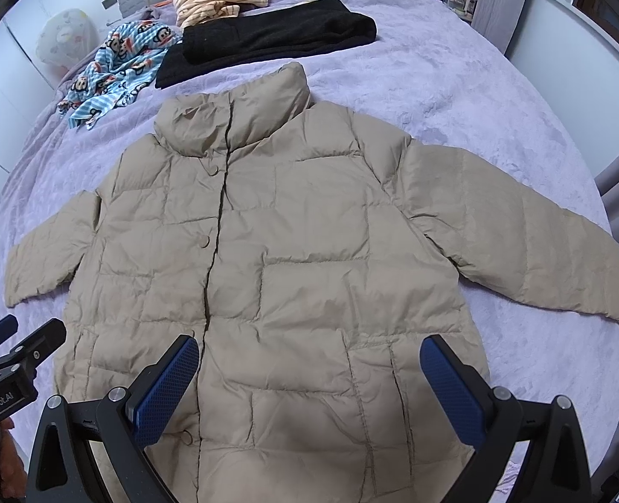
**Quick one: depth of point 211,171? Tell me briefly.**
That's 31.2 centimetres.

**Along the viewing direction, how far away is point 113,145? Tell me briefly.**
Roughly 39.1 centimetres.

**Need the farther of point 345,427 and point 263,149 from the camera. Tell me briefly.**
Point 263,149 sits farther back.

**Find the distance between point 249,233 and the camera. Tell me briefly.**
Estimated at 26.8 centimetres.

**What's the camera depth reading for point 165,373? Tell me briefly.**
Around 7.7 centimetres.

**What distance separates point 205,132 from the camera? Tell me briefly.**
30.1 centimetres from the camera.

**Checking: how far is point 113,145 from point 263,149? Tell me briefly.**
Estimated: 36.6 centimetres.

